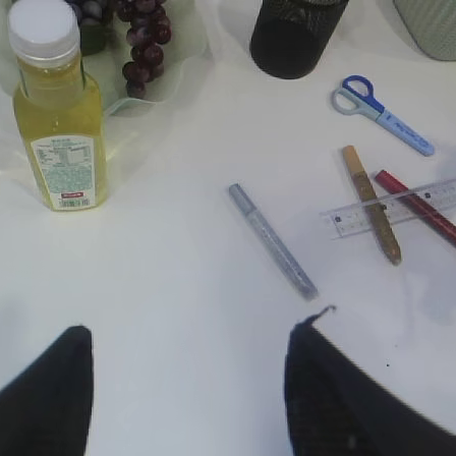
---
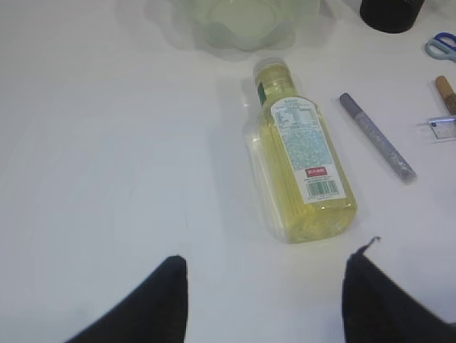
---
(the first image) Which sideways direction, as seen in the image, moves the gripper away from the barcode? right
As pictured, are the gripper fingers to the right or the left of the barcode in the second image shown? left
